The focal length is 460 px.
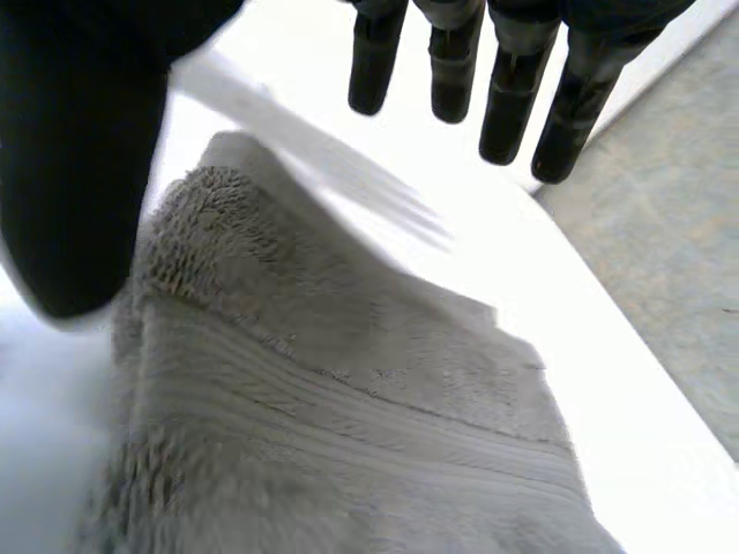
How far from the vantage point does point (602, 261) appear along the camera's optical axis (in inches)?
27.69

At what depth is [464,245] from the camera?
16.49 inches

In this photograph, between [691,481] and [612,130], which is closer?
[691,481]

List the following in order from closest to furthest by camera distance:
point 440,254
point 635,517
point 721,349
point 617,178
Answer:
point 635,517
point 440,254
point 721,349
point 617,178

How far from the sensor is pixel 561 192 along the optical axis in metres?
0.805

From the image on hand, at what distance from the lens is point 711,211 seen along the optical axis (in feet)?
1.979

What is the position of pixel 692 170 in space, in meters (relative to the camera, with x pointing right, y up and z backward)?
(0.464, 0.147, -0.640)

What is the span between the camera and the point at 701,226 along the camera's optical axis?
1.992 ft

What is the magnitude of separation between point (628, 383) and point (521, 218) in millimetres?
267

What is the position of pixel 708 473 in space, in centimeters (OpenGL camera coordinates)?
(32.4, -19.0, -42.6)

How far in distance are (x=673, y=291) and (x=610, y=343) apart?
0.590ft

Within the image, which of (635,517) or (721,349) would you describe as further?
(721,349)

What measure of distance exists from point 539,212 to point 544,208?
68 mm

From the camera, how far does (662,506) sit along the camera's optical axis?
313 mm

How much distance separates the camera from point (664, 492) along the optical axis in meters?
0.332

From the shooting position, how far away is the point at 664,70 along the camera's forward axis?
71.8cm

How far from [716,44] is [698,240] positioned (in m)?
0.311

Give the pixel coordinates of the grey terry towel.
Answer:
(348, 428)
